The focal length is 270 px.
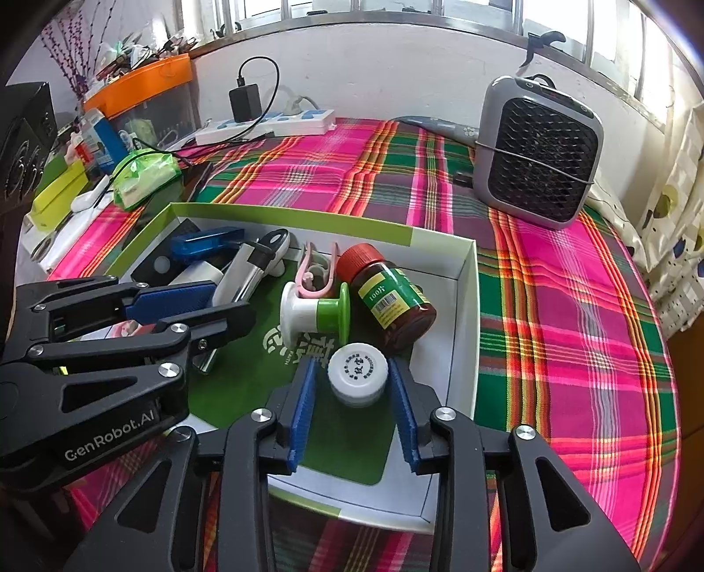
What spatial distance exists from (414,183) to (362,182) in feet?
0.162

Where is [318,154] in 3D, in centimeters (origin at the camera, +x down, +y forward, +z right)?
(-17.1, 29.7, -3.8)

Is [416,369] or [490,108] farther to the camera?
[490,108]

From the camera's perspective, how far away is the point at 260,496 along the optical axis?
4.8 centimetres

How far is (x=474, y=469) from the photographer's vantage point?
0.174 ft

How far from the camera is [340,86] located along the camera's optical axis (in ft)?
1.244

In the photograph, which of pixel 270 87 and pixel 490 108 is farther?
pixel 270 87

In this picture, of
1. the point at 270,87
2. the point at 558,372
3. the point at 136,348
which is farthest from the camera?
the point at 270,87

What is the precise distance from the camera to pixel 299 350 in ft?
0.456

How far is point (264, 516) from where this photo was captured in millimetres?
43

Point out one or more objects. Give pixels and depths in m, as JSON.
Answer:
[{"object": "pink clip", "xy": [315, 269], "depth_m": 0.156}, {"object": "green-and-white spool", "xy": [315, 315], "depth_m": 0.124}, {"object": "shallow green-and-white box", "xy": [467, 308], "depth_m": 0.129}, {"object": "grey fan heater", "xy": [539, 163], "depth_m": 0.160}, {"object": "small white jar", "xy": [359, 374], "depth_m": 0.110}, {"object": "red cap", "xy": [358, 260], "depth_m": 0.138}]

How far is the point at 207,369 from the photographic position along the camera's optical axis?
0.410 ft

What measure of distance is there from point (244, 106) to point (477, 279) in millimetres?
441

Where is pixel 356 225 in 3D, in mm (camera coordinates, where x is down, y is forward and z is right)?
(-41, 156, 4)

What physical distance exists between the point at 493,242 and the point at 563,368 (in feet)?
0.364

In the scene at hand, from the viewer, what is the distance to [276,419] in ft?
0.244

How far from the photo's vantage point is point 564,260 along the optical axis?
181 millimetres

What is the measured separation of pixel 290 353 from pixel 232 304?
0.041 m
